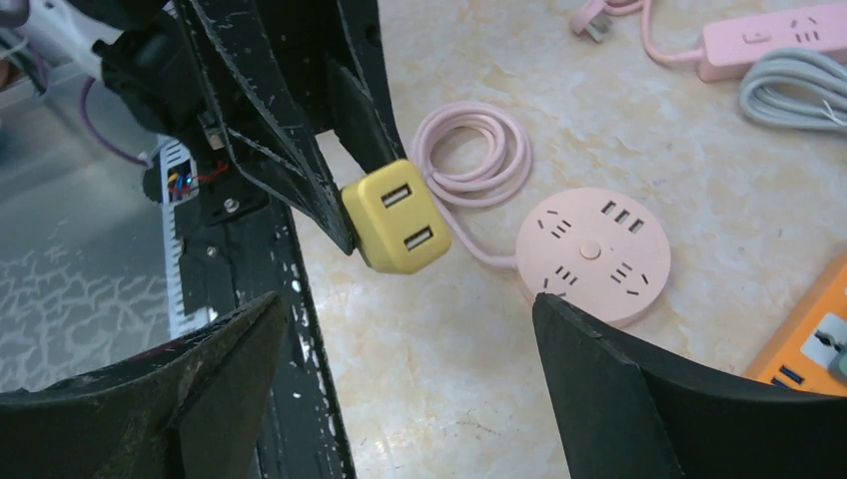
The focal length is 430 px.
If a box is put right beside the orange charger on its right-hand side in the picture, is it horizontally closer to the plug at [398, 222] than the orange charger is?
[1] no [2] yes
1
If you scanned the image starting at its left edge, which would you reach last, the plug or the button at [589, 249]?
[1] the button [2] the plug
1
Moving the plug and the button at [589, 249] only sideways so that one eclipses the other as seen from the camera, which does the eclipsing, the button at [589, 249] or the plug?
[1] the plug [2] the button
1
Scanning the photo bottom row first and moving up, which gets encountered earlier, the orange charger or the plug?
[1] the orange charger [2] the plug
1
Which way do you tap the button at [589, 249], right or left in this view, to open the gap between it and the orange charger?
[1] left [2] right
1
